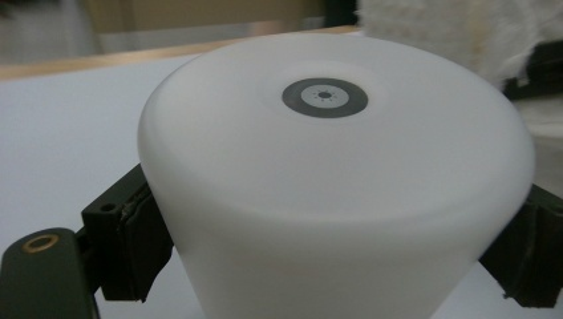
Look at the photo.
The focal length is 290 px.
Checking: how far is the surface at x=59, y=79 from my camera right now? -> 30.7 cm
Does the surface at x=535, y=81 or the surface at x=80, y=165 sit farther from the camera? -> the surface at x=80, y=165
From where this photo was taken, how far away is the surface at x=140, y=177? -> 7.8 cm
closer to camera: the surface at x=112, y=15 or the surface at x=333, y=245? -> the surface at x=333, y=245
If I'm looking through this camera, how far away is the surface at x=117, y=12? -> 131.0 cm
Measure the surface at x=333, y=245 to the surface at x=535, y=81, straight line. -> 17.7 cm
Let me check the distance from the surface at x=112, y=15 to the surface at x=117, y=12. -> 2.7 cm
